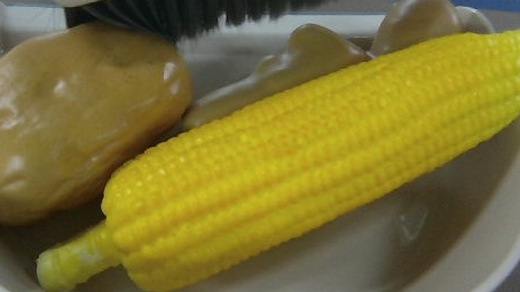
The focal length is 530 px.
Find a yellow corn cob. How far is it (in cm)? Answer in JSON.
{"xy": [332, 150], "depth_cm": 17.1}
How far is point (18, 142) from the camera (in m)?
0.179
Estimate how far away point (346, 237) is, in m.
0.208
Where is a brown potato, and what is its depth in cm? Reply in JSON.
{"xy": [70, 118], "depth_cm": 18.3}
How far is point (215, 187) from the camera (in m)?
0.168
